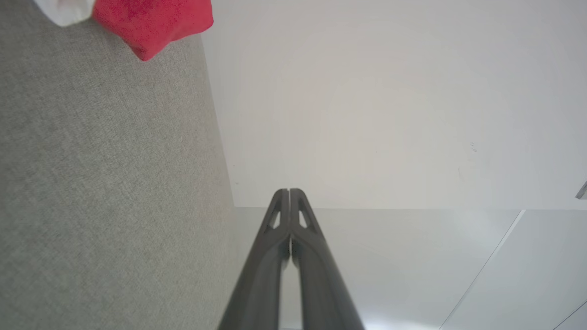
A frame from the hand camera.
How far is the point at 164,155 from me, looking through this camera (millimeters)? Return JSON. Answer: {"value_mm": 231}
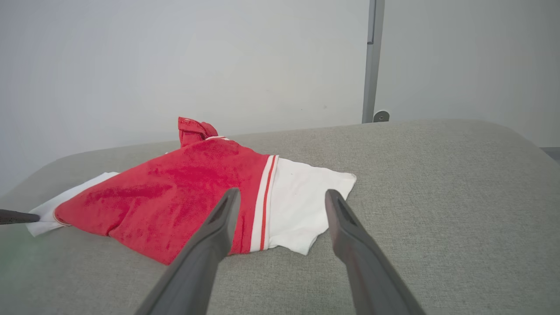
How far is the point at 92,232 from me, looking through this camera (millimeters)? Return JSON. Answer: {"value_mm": 282}
